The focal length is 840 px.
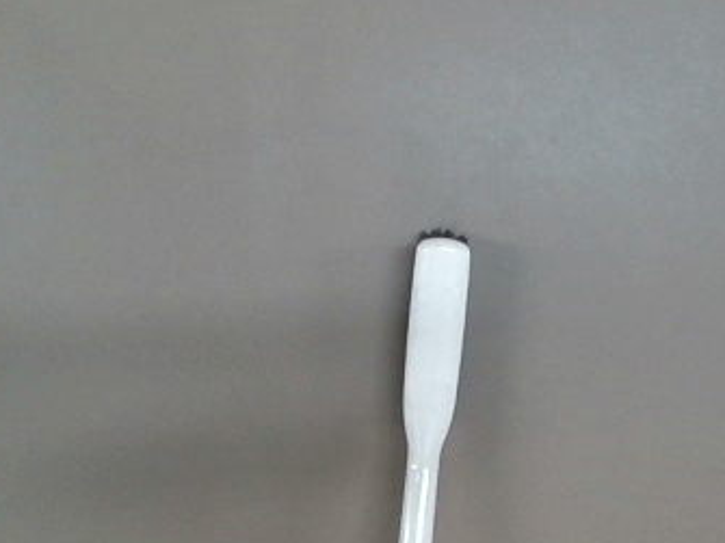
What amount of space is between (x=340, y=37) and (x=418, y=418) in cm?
28.2

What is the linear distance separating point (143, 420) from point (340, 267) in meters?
0.20

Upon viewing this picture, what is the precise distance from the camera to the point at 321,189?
2.090ft

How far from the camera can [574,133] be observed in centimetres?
61.4

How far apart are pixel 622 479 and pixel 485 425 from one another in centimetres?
11.8

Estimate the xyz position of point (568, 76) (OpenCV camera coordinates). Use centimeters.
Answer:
(15.0, -14.2, 61.1)

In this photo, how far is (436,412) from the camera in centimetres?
61.1

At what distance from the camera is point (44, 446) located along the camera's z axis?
2.225 feet

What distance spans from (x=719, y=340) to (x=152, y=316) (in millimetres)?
435

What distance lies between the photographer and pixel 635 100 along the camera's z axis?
60.7cm

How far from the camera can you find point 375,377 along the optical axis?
648 mm

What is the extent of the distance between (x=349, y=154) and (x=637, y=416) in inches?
11.75

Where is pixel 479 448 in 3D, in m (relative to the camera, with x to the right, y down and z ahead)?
(0.092, 0.140, 0.646)

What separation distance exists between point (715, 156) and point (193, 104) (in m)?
0.39

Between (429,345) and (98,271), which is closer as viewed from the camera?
(429,345)

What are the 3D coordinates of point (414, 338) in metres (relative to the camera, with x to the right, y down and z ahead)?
(0.038, 0.049, 0.607)

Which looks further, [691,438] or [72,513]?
[72,513]

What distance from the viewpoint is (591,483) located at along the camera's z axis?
25.15 inches

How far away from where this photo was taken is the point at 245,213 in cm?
64.5

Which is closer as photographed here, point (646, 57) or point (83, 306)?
point (646, 57)

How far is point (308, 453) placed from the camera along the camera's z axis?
659 mm
